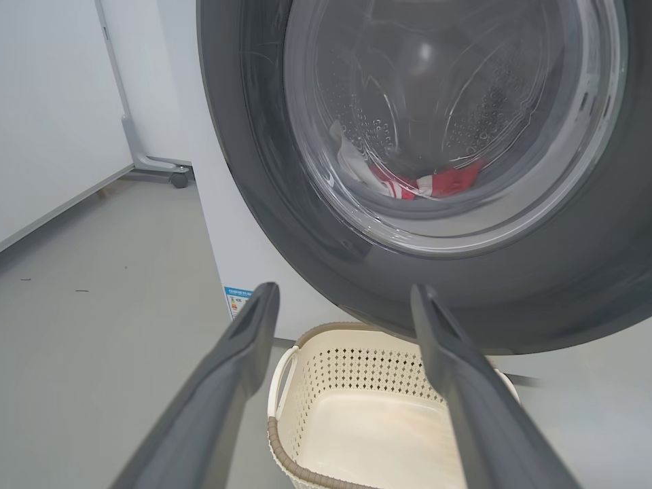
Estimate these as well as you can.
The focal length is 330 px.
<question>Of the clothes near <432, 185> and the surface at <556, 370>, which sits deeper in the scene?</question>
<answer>the surface at <556, 370></answer>
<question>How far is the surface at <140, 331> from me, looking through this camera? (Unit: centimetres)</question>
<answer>approximately 68.7 cm</answer>
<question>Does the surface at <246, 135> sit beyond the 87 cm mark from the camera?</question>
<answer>no</answer>
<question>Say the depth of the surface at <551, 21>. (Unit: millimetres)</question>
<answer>approximately 303 mm</answer>
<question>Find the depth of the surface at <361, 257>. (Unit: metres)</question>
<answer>approximately 0.424 m</answer>
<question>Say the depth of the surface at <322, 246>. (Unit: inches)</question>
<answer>approximately 17.1 in</answer>
